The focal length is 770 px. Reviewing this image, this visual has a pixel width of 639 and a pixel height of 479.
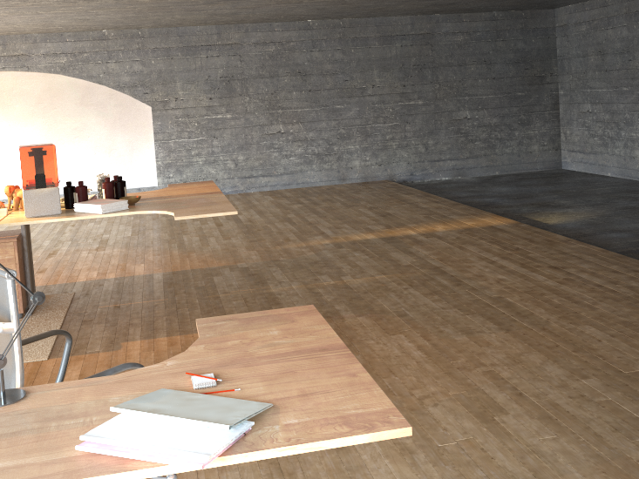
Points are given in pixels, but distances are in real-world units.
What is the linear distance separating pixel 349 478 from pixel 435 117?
378 inches

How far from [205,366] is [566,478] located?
1.52 m

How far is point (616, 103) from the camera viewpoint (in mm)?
10856

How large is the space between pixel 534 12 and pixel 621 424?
10.1 metres

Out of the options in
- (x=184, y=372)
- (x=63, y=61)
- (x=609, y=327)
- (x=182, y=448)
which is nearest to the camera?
(x=182, y=448)

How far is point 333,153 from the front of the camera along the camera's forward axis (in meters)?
11.7

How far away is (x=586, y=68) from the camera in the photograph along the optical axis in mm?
11476

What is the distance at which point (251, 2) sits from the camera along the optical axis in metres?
8.61

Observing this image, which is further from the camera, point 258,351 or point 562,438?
point 562,438

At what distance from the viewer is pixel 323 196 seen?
1056 centimetres

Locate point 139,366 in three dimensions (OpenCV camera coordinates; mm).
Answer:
(-509, 354, 2222)

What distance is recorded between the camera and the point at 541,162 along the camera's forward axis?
12.5 metres

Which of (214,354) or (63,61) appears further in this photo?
(63,61)

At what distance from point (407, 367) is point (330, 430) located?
2461mm

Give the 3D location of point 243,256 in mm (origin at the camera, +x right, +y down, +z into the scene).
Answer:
(-681, 147, 6961)

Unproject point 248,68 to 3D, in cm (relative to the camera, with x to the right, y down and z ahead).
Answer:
(-106, -254, 1121)

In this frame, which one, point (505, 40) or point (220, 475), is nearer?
point (220, 475)

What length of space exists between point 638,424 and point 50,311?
393 centimetres

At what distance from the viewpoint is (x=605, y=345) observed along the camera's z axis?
4139 millimetres

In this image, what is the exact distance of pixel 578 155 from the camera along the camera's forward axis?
12040 millimetres

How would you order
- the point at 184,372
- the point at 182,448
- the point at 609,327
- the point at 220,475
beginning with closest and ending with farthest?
the point at 182,448 → the point at 184,372 → the point at 220,475 → the point at 609,327

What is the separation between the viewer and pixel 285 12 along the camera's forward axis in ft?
32.7

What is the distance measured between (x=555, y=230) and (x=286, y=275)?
2.99 m
